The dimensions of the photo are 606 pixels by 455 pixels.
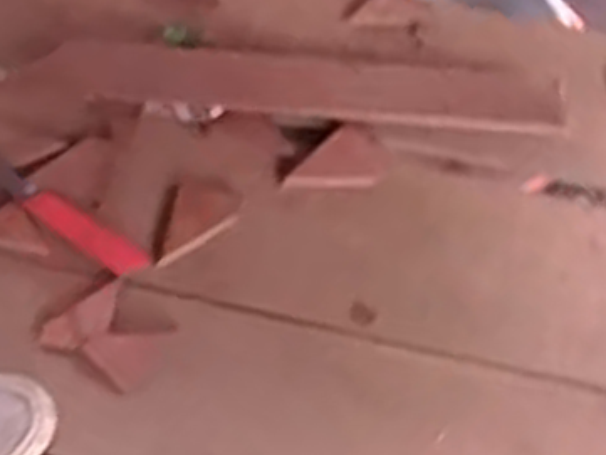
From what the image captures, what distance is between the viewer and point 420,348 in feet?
4.067

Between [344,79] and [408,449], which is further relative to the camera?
[344,79]

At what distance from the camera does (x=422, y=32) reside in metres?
1.353

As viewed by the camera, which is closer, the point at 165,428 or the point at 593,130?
the point at 165,428

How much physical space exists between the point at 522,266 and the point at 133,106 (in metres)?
0.423

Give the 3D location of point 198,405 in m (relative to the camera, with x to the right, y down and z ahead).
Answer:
(-0.098, 0.167, 1.199)

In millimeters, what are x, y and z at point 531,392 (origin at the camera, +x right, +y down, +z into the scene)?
(212, 153, 1218)

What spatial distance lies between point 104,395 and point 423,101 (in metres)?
0.444

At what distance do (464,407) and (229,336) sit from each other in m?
0.230

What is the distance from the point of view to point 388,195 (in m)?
1.293

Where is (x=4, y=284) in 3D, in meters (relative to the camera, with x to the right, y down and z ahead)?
(-0.291, 0.056, 1.230)

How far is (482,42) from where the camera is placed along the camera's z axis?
4.407 feet

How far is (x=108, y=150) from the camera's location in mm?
1301

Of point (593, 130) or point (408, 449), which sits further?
point (593, 130)

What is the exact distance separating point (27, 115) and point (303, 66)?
0.956 feet

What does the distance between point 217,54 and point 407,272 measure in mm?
307

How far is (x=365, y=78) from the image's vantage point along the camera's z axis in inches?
53.00

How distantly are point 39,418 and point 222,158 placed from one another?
12.75 inches

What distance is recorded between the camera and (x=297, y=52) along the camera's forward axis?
1352 mm

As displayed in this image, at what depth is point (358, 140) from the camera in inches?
51.10

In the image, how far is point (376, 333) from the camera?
1.246 m
